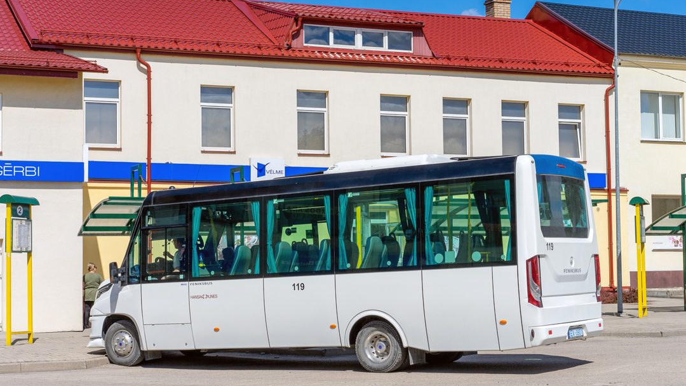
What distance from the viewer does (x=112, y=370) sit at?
13762 mm

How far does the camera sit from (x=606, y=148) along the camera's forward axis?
27.5 m

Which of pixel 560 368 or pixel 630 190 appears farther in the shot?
pixel 630 190

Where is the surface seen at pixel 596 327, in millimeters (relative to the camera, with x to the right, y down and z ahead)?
(3368, 1796, 11511)

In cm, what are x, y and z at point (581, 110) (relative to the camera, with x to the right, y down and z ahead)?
(760, -264, 2756)

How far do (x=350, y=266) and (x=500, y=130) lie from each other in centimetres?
1522

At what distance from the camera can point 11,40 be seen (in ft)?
71.2

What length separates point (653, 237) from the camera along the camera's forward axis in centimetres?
2990

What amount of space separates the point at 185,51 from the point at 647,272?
17.0 metres

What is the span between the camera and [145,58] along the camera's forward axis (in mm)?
23031

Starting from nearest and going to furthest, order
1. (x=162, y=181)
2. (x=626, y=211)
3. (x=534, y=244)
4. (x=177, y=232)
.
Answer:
(x=534, y=244), (x=177, y=232), (x=162, y=181), (x=626, y=211)

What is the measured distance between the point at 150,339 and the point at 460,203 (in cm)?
574

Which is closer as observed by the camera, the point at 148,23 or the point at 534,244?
the point at 534,244

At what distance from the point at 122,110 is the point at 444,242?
1355cm

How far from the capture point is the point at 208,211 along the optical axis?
44.4 feet

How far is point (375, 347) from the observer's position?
12104 millimetres

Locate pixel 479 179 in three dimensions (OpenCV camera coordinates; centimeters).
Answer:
(177, -17, 1120)

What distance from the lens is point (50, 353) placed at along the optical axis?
1529 centimetres

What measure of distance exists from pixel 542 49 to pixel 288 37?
9.28 m

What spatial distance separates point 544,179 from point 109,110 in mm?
14700

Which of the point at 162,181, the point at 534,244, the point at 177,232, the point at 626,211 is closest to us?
the point at 534,244

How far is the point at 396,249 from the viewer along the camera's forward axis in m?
11.8
